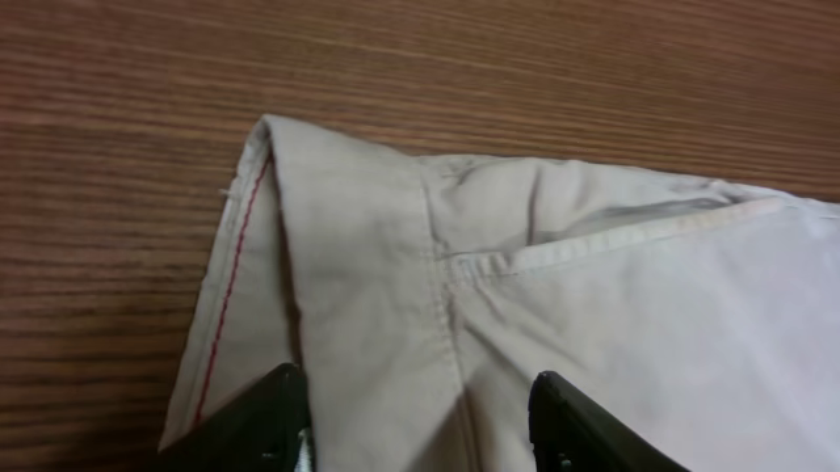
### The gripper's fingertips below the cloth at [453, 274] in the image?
yes

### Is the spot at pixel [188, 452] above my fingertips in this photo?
no

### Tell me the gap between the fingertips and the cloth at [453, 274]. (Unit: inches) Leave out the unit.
1.8

